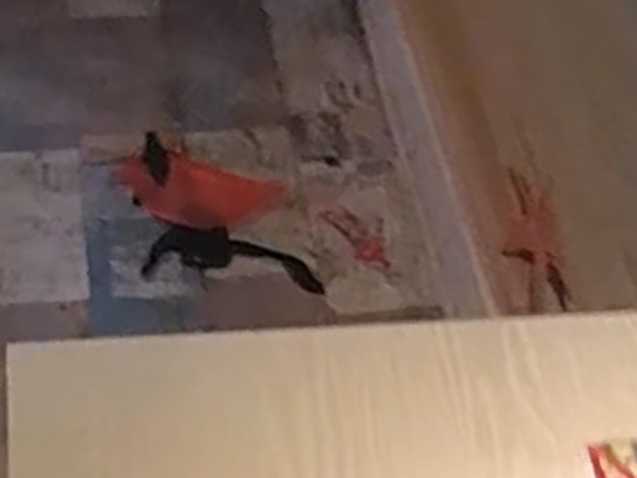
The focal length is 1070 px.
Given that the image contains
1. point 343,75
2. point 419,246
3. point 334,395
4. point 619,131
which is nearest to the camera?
point 334,395

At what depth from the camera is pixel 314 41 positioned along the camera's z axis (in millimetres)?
2002

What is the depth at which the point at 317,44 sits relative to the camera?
2.00 meters

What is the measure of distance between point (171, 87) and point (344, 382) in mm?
1356

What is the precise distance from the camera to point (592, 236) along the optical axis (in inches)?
53.61

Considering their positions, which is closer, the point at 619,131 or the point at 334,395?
the point at 334,395

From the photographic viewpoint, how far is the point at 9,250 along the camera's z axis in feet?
5.34

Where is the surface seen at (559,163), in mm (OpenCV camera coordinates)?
(298, -92, 1425)

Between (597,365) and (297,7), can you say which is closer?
(597,365)

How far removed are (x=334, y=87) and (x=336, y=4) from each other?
19.4 centimetres

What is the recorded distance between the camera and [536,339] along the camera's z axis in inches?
29.63

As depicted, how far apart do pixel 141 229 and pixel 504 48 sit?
1.984 ft

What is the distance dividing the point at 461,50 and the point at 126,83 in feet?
2.05

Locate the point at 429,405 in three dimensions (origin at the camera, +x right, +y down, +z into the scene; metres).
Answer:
(0.071, 0.110, 0.714)

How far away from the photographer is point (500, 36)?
161.2 centimetres

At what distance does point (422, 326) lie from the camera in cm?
75.0

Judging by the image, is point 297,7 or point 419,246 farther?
point 297,7

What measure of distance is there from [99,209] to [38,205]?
9.9 cm

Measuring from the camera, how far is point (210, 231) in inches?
66.74

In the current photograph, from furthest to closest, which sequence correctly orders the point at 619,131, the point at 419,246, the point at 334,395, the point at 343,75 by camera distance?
1. the point at 343,75
2. the point at 419,246
3. the point at 619,131
4. the point at 334,395

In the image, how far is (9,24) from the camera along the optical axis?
201.9cm

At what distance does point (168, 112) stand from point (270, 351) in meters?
1.27

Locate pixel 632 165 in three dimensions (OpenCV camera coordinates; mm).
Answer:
(355, -82, 1314)
